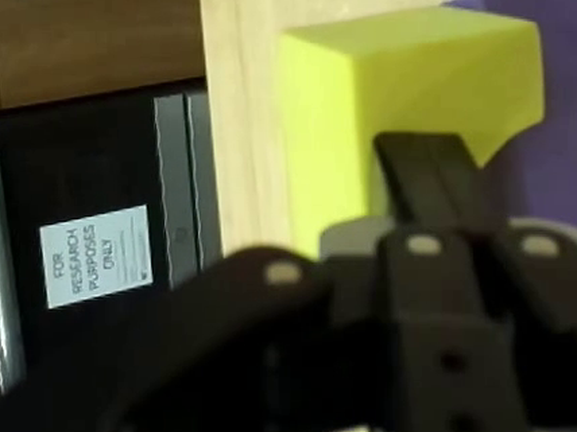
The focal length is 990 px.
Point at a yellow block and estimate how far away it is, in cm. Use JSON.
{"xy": [429, 72], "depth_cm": 17.2}
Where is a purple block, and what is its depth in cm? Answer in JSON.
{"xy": [543, 172], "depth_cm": 19.2}
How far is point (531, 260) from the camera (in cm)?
12.3
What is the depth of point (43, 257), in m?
2.50
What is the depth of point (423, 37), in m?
0.18
